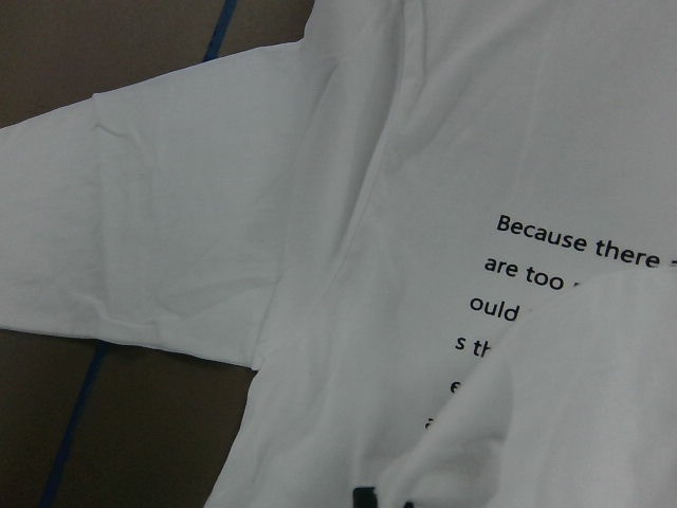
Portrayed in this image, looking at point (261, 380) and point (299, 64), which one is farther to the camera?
point (299, 64)

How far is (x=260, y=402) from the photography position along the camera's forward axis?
28.4 cm

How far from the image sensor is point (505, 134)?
27.5cm

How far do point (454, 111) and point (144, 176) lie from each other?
0.712ft

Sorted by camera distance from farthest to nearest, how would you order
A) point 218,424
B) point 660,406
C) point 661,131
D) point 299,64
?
point 299,64 > point 218,424 > point 661,131 > point 660,406

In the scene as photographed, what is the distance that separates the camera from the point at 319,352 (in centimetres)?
28.2

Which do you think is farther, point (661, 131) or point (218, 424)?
point (218, 424)

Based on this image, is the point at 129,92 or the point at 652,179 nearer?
the point at 652,179

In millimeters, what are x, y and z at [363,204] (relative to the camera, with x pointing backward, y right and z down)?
(-292, 14, -28)

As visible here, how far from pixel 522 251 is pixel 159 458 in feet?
0.826

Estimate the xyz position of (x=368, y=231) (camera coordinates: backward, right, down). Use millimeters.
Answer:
(-288, 17, -13)

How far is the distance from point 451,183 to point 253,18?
0.622ft

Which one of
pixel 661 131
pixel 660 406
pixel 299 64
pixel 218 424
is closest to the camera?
pixel 660 406

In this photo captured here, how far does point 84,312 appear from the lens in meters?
0.342

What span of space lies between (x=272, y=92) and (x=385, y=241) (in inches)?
5.18

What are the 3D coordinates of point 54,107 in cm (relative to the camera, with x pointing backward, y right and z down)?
(-39.0, -22.8, -11.6)

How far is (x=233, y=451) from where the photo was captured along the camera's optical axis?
0.284 m

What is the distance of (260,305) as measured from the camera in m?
0.302

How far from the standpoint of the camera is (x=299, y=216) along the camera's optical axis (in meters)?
0.300

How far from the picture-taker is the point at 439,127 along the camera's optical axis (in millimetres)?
287

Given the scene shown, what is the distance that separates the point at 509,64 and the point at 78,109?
1.039ft

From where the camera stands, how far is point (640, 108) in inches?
10.08

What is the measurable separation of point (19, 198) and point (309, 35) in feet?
0.850
